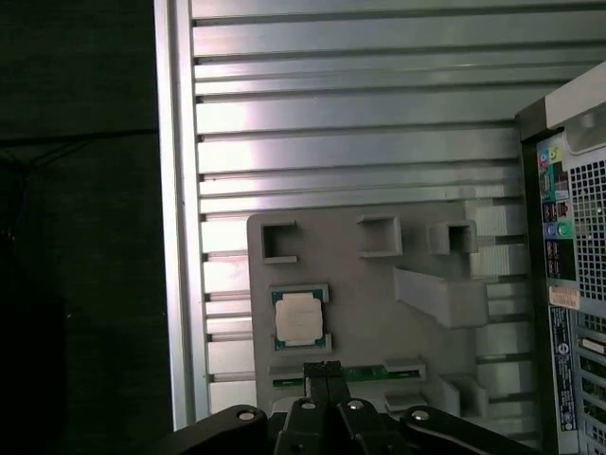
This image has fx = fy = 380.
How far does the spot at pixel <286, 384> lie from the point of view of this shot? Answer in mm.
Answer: Roughly 342 millimeters from the viewpoint.
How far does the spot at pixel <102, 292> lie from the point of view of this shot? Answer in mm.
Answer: Roughly 1198 millimeters from the viewpoint.
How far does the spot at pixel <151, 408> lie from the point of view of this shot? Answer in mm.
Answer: Roughly 1187 millimeters from the viewpoint.
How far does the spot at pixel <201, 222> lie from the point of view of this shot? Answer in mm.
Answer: Roughly 379 millimeters from the viewpoint.
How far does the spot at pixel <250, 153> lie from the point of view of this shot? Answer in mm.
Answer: Roughly 378 millimeters from the viewpoint.
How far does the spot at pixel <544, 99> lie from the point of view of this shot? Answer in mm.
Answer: Roughly 328 millimeters from the viewpoint.
